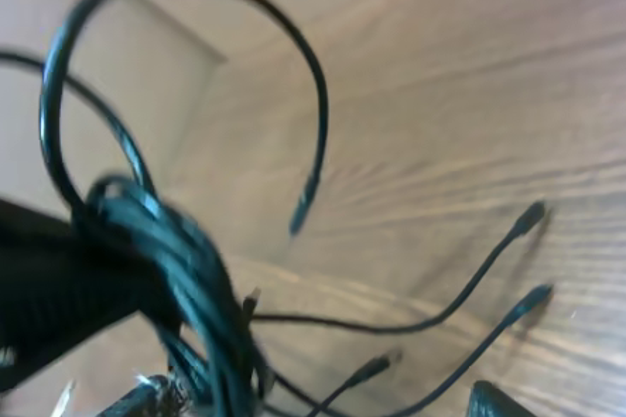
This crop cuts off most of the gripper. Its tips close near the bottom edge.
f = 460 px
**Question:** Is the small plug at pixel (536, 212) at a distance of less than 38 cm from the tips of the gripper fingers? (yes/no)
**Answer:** Yes.

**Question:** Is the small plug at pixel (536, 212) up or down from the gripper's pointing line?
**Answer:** Down.

